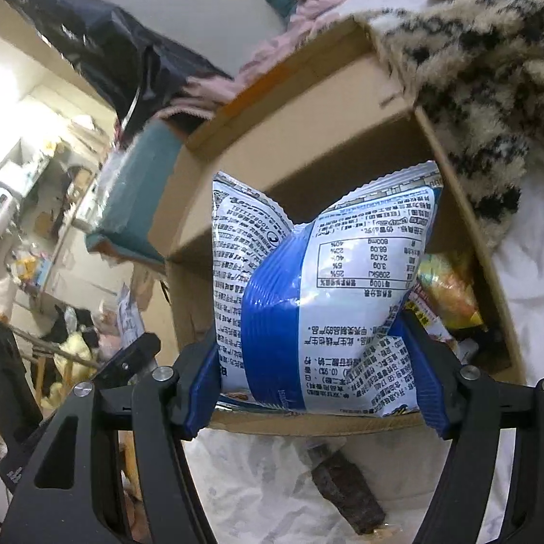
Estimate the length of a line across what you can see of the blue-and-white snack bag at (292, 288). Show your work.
True size ≈ 6.4 cm
Edge pixels: (214, 288), (410, 288)
Apparent size = 410 − 214 = 196 px
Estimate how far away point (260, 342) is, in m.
0.085
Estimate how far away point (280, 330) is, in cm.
8.4
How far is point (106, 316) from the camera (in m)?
1.854
